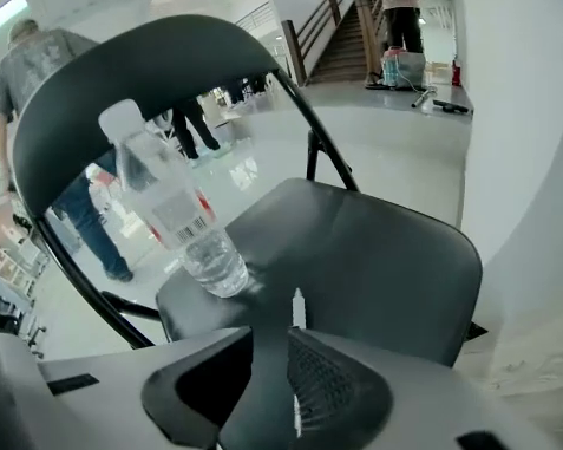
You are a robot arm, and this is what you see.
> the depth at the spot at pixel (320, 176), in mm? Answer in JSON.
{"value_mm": 1231}
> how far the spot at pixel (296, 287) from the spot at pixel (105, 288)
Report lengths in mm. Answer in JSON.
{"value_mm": 1754}
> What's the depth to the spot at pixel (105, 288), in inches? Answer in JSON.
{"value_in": 40.5}
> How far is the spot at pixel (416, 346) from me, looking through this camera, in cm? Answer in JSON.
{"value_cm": 12.2}
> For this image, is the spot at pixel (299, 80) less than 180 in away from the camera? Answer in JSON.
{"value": true}
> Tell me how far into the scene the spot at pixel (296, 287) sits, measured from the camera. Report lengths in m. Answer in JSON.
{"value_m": 0.202}
